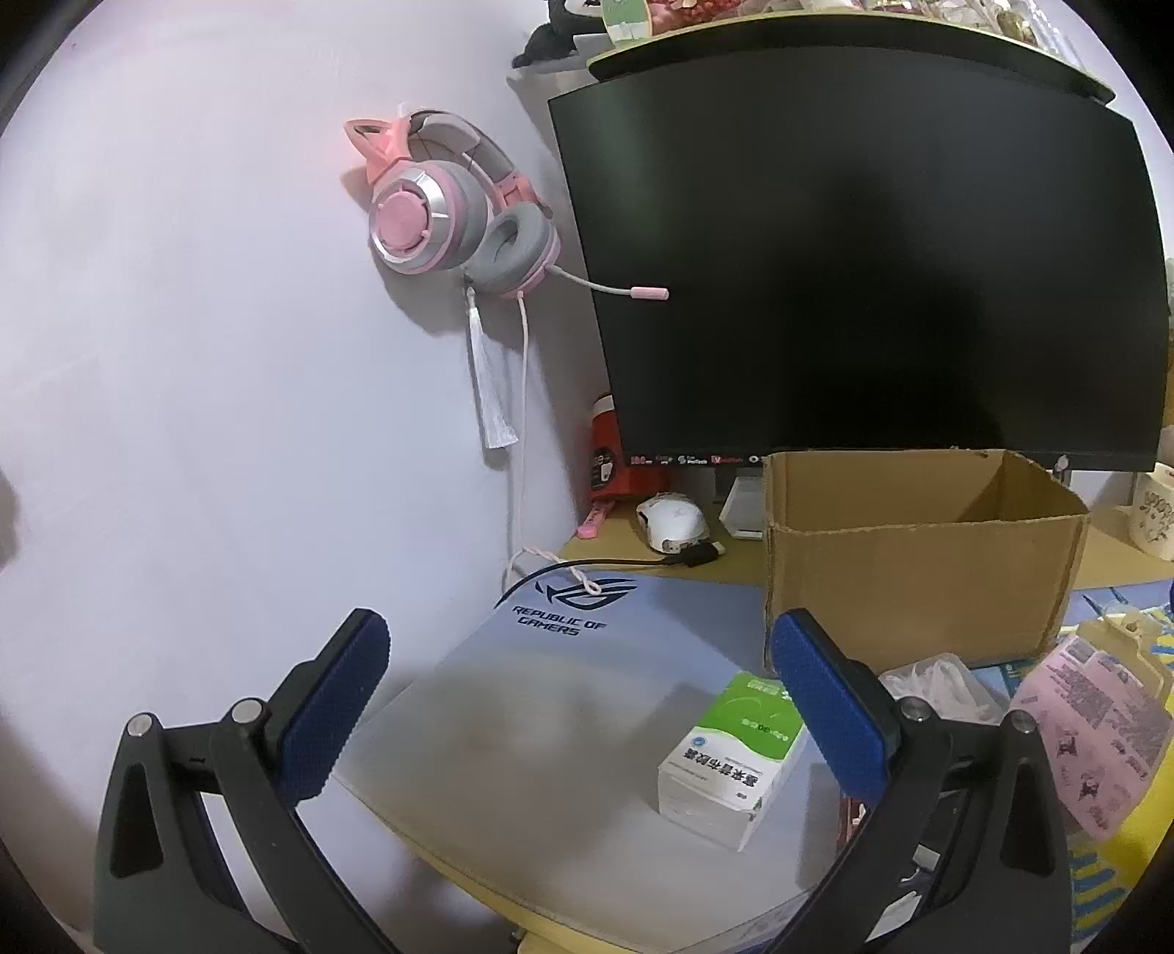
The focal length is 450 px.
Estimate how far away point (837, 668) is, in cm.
7.2
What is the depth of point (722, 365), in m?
0.35
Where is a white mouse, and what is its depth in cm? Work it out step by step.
Pixel: (674, 521)
Edge pixels: (645, 532), (701, 510)
Size in pixels = √((701 - 645)² + (532 - 510)²) = 60 px
Real size ≈ 6.0 cm
Distance from the camera = focal length · real size / size in pixels = 450 · 6.0 / 60 = 45.0 cm
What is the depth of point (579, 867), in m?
0.16
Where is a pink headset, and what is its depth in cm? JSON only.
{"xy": [430, 220], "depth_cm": 26.9}
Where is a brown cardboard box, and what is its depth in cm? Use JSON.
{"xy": [915, 555], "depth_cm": 18.3}
